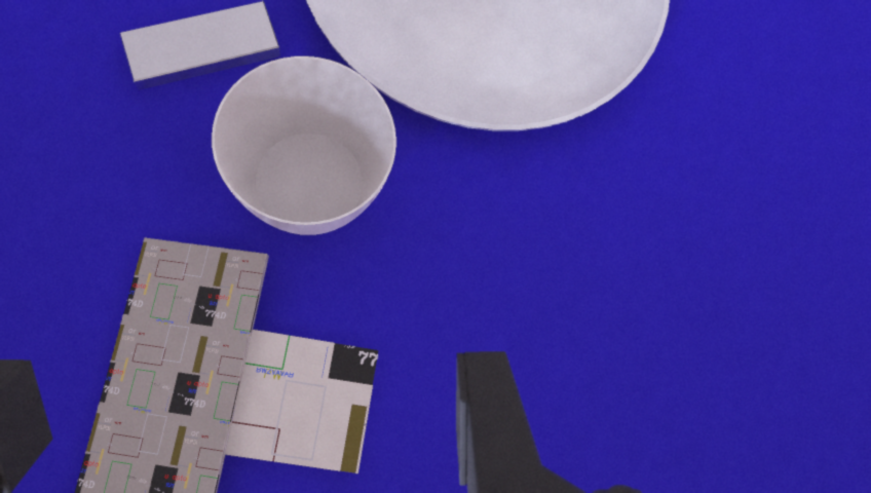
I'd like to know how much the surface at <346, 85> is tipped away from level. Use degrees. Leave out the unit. 82
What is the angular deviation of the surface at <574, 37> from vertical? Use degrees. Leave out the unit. 90
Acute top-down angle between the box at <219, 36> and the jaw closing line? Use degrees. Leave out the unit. 19
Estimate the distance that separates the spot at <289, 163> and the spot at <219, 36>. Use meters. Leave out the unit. 0.095
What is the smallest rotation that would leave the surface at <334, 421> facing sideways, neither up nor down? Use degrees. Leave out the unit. 90
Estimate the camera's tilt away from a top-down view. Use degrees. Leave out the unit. 17
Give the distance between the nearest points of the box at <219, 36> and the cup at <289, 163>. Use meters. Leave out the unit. 0.052
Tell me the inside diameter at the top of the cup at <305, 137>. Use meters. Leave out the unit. 0.096
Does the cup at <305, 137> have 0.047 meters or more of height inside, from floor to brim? yep
